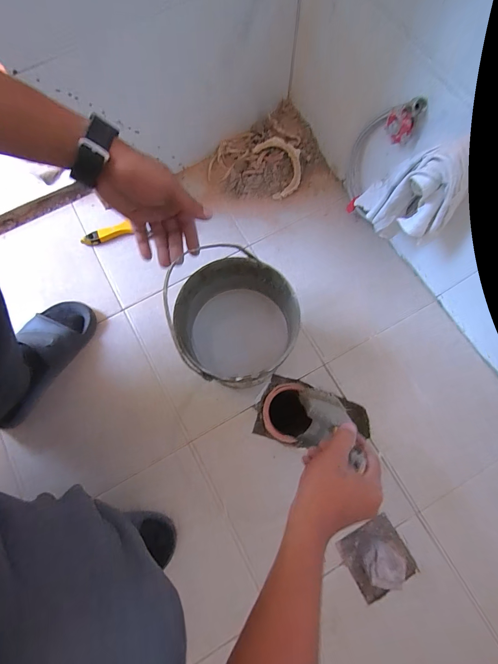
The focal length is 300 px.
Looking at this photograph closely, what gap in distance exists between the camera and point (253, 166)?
0.701m

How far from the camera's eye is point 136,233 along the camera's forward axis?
40.1cm

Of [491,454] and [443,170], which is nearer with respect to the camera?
[443,170]

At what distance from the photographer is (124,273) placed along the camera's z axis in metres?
0.647

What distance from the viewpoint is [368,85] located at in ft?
1.861

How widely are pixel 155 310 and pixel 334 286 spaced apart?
377mm

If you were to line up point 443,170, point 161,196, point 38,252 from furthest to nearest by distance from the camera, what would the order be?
point 38,252 → point 443,170 → point 161,196

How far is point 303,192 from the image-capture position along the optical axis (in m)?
0.704

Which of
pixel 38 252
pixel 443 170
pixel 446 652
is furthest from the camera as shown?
pixel 38 252

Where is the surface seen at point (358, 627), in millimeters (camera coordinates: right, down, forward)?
(178, 480, 494)

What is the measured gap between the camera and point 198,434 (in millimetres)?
569

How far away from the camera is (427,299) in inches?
25.18

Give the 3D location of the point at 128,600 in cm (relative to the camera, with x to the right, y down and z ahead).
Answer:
(-8.3, 18.6, 21.0)

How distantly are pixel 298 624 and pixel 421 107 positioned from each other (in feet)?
2.094

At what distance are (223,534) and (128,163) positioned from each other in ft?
1.874

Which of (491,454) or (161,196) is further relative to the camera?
(491,454)

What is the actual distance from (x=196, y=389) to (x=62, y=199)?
1.830ft

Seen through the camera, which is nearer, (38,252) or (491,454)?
(491,454)

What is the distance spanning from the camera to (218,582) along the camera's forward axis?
505mm

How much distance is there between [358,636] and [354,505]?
1.130 feet

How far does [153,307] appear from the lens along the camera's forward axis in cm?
63.3

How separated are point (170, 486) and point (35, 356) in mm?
343

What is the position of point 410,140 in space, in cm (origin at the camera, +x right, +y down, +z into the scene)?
(26.1, -31.0, 49.1)
